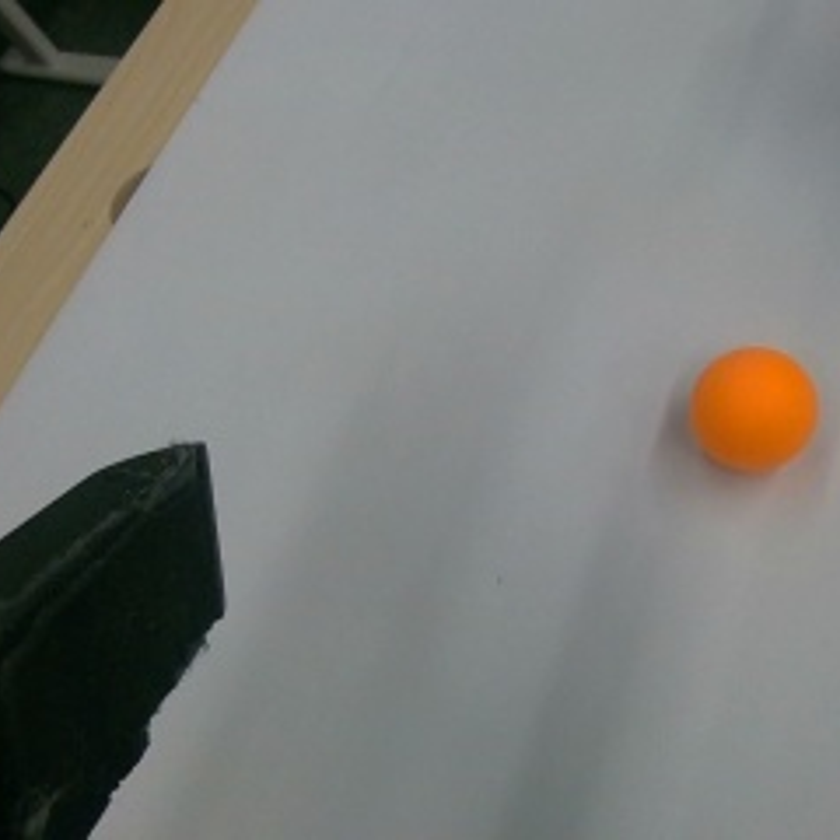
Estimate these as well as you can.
Q: Estimate how far from the lens the orange ball is.
A: I'd estimate 9.2 inches.
Q: With the gripper opened to 0.91 inches, will the orange ball fit between the fingers?
A: nope
